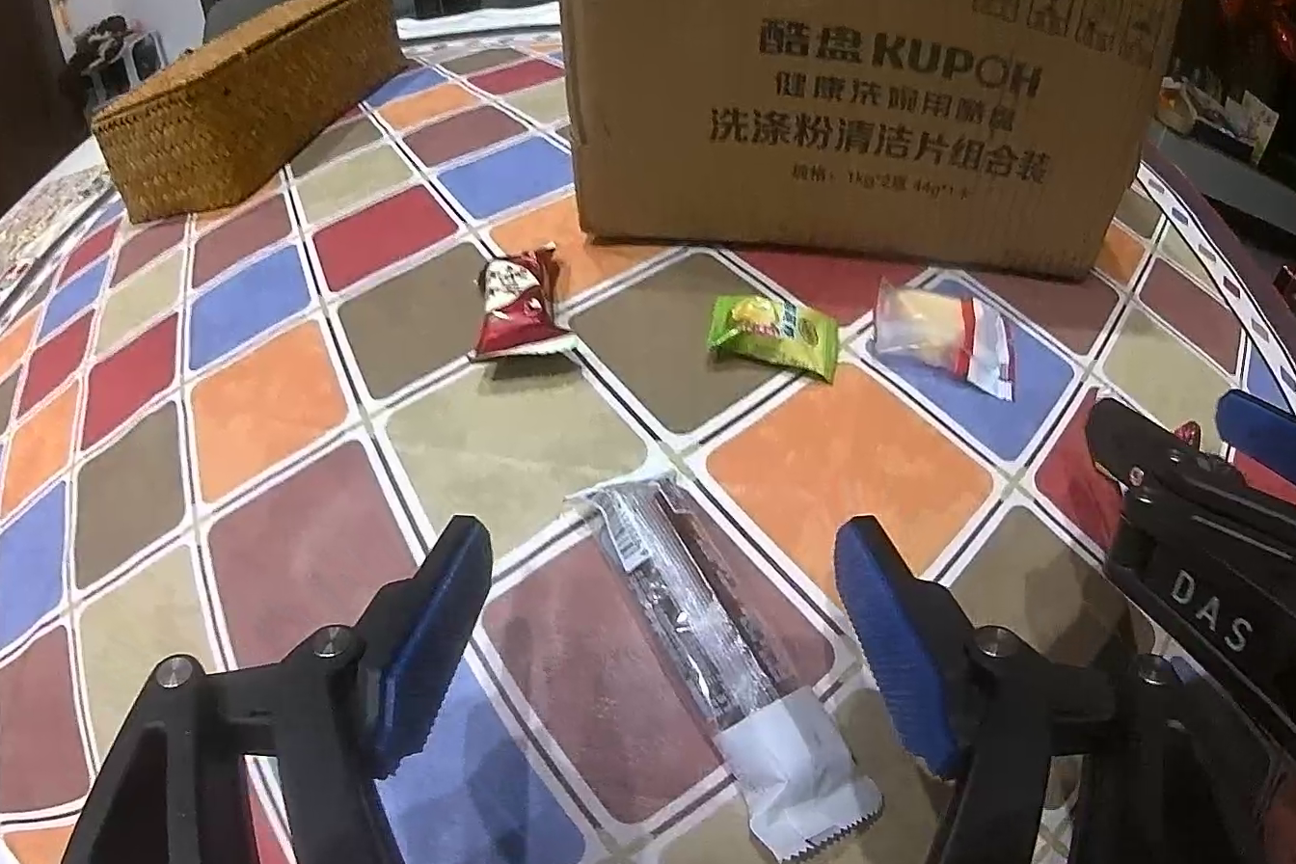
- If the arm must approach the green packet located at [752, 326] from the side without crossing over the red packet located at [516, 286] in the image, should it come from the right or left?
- Right.
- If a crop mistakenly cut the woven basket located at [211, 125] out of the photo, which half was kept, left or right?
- Right.
